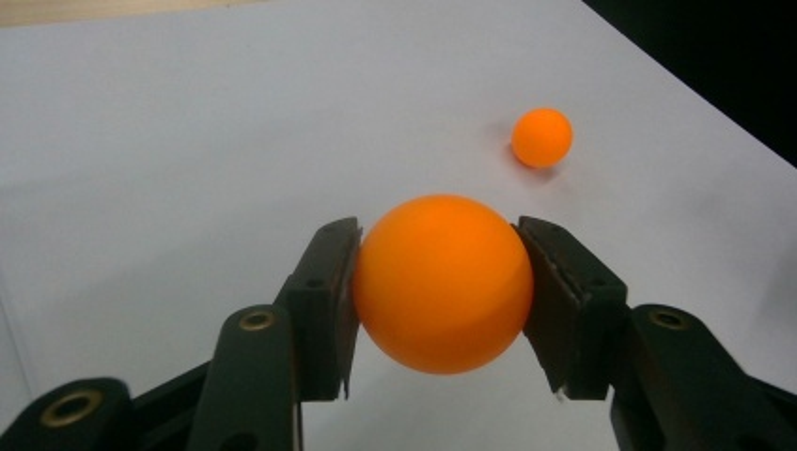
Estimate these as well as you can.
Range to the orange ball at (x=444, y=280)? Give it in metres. 0.068 metres
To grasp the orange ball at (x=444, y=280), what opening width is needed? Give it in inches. 1.4 inches
